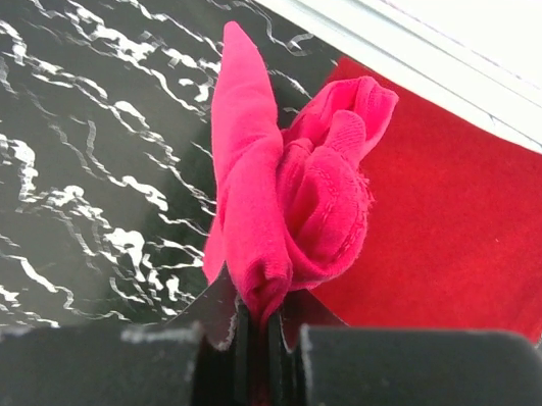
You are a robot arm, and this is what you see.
[request] So is the surface at [453, 67] further from the camera than 160 millimetres, would you say?
[reply] yes
[request] is the camera less than 200 millimetres away from the surface at [213, 35]
[reply] no
[request] I want to know how far the surface at [512, 210] is from the surface at [453, 67].
[reply] 130 millimetres
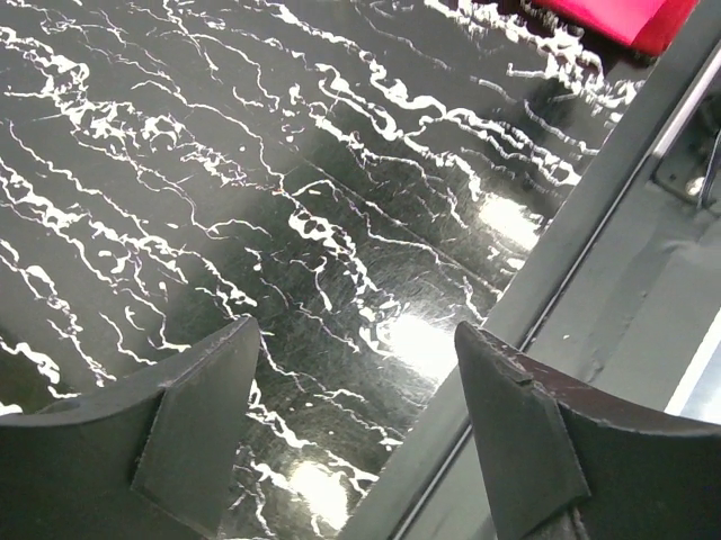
[request] So is the surface at [674, 217] further from the camera than 800 millimetres, would you say?
[reply] no
[request] is the camera less than 800 millimetres away from the surface at [291, 304]
[reply] yes
[request] I want to know how far the surface at [398, 77] is from the surface at [157, 135].
[reply] 257 millimetres
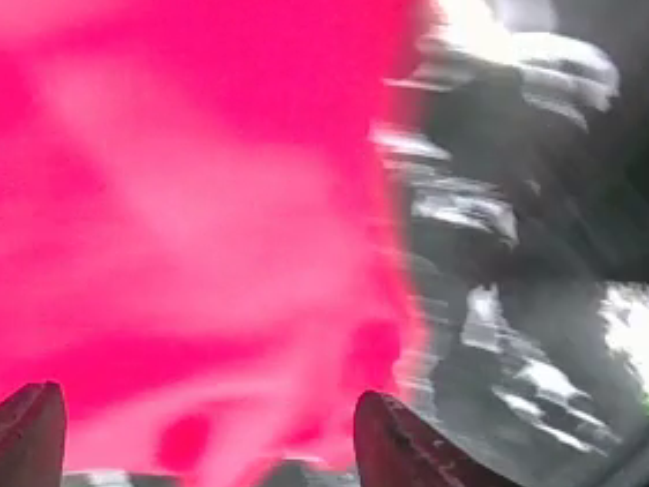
[request] So is the surface at [190, 162] further from the camera than 89 millimetres, would you say?
[reply] yes
[request] is the camera less than 100 millimetres away from the surface at [1, 111]
[reply] no
[request] I want to know how far the surface at [345, 195] is from the surface at [463, 485].
[reply] 144 millimetres
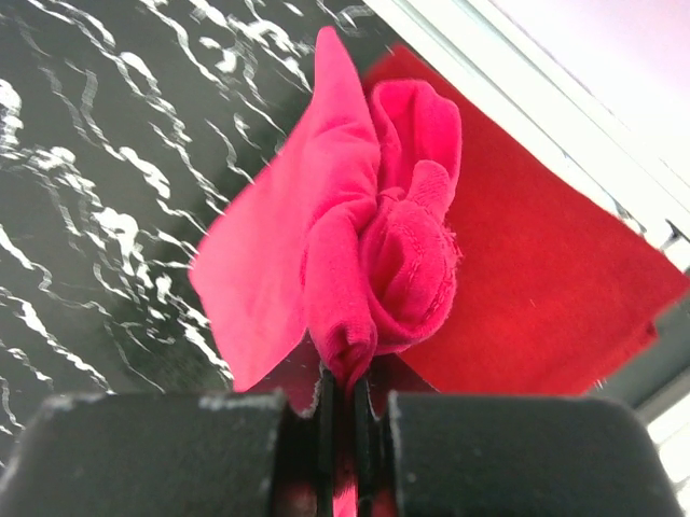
[request] So is the surface at [333, 320] further from the camera than 240 millimetres, would you say?
[reply] no
[request] is the camera less than 70 millimetres away from the surface at [334, 376]
[reply] no
[request] I want to know how far the surface at [590, 194] is from the surface at [568, 109].
[reply] 61 millimetres
